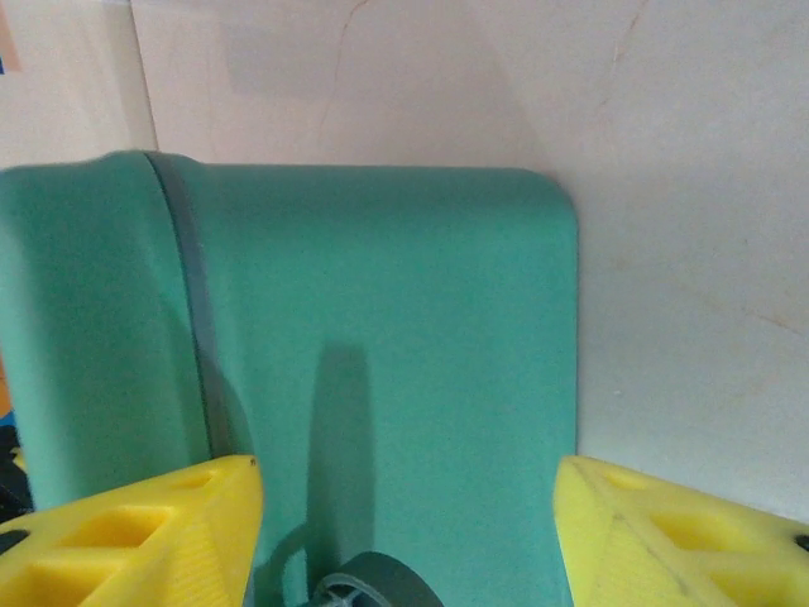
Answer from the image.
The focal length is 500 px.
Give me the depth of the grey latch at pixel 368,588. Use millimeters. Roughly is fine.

93

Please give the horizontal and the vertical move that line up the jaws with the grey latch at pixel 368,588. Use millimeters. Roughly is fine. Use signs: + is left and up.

[8, -17]

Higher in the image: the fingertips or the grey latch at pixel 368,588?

the fingertips

